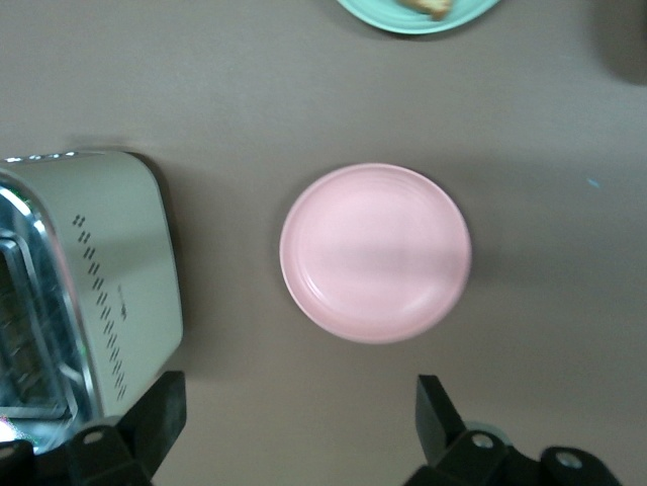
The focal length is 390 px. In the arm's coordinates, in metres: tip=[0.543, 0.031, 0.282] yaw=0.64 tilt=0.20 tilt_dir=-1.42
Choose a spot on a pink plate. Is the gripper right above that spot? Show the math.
Pink plate: pixel (376, 250)
Spot straight below the gripper: (341, 237)
Gap right in the picture ≈ 0.039 m
Gap up in the picture ≈ -0.015 m
Picture right, in the arm's axes = (cos(yaw), sin(yaw)) = (cos(0.64), sin(0.64)) = (0.802, 0.597)
Picture up, in the arm's axes = (-sin(yaw), cos(yaw)) = (-0.597, 0.802)
Move = gap right × picture right + gap up × picture up = 0.039 × (0.802, 0.597) + (-0.015) × (-0.597, 0.802) = (0.040, 0.011) m
New position = tip + move = (0.543, 0.031) + (0.040, 0.011) = (0.583, 0.042) m
Distance to move = √(0.040² + 0.011²) = 0.041 m
Lined up (within 0.02 m)? 0.041 ≥ 0.02, so no
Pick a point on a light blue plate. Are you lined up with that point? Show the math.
Light blue plate: pixel (389, 15)
Spot straight below the gripper: (341, 237)
Gap right in the picture ≈ 0.047 m
Gap up in the picture ≈ 0.213 m
Picture right, in the arm's axes = (cos(yaw), sin(yaw)) = (cos(0.64), sin(0.64)) = (0.802, 0.597)
Picture up, in the arm's axes = (-sin(yaw), cos(yaw)) = (-0.597, 0.802)
Move = gap right × picture right + gap up × picture up = 0.047 × (0.802, 0.597) + 0.213 × (-0.597, 0.802) = (-0.089, 0.199) m
New position = tip + move = (0.543, 0.031) + (-0.089, 0.199) = (0.454, 0.230) m
Distance to move = √((-0.089)² + 0.199²) = 0.218 m
Lined up (within 0.02 m)? 0.218 ≥ 0.02, so no
